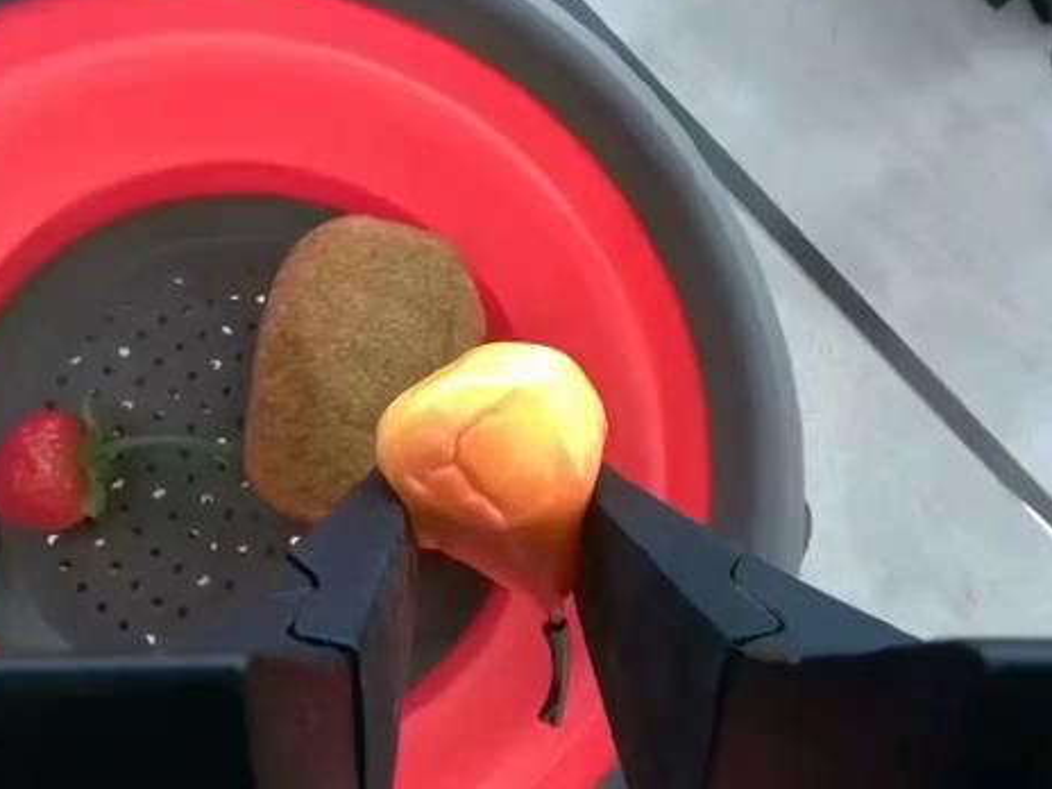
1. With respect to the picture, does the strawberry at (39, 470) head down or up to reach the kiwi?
Up.
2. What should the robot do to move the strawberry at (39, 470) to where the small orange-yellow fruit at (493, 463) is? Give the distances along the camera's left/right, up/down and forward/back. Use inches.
Right: 4 inches; up: 0 inches; back: 3 inches.
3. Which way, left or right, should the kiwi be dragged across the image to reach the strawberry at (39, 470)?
Left.
